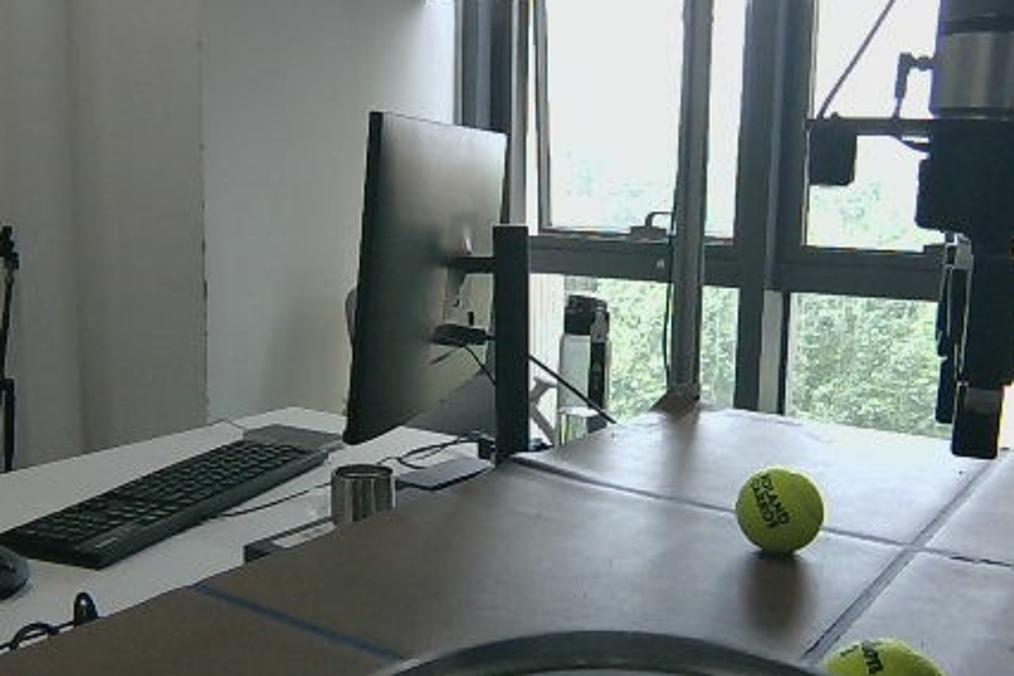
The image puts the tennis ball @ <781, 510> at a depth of 86.5 cm.
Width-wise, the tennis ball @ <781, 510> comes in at 6.5 cm.
